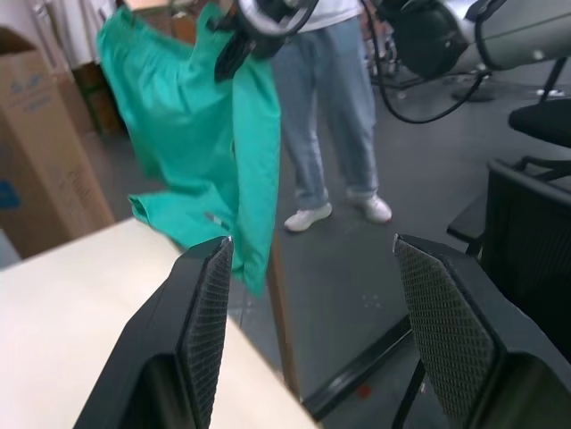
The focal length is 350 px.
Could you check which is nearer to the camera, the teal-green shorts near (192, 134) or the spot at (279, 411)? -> spot at (279, 411)
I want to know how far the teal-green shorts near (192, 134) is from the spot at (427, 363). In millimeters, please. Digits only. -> 417
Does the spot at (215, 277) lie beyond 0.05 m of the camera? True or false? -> true
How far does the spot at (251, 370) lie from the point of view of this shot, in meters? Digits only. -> 0.282
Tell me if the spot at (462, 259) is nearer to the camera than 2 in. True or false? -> false
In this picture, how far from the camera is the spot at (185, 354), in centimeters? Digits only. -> 6.2
